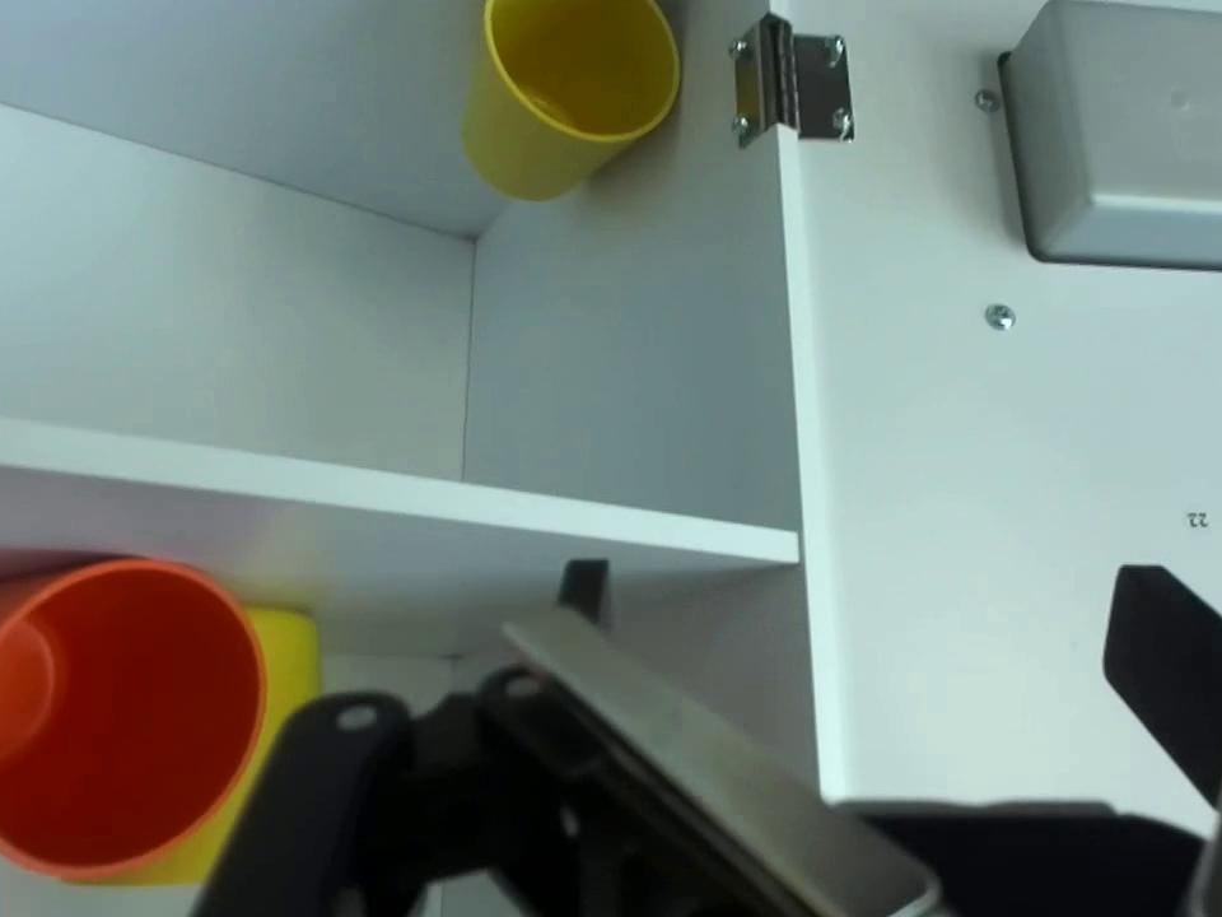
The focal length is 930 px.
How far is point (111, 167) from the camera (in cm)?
45.3
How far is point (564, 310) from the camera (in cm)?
43.1
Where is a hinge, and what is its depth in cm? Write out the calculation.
Position in the image: (792, 84)
Opposite edges: (735, 83), (846, 74)
Size in pixels = sqrt((846 - 735)^2 + (83 - 74)^2) = 111 px
Actual size: about 3.9 cm
Depth = focal length * actual size / size in pixels = 930 * 3.9 / 111 = 32.7 cm
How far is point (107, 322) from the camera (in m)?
0.441
